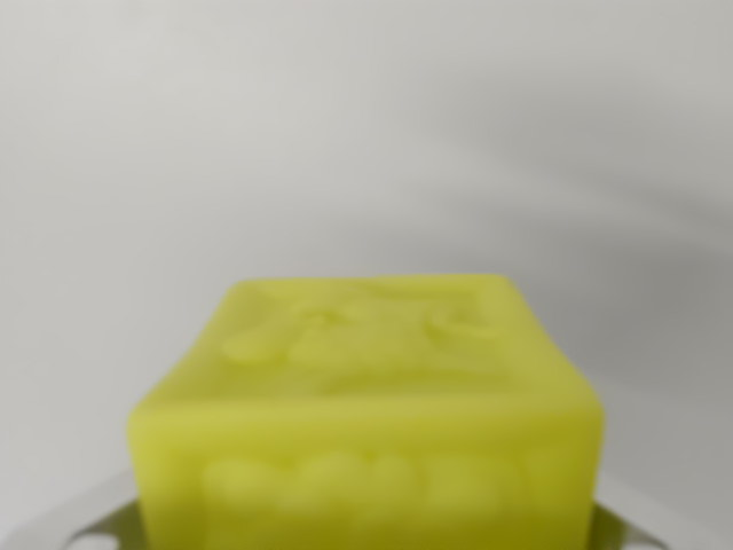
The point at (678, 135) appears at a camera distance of 303 millimeters.
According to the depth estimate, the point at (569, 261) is 321 millimeters from the camera.
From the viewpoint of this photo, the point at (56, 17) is 287 millimeters away.
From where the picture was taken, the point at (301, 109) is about 299 millimeters away.
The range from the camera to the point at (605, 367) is 338 millimeters.
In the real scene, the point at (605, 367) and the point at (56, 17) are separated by 345 millimeters, point to point.
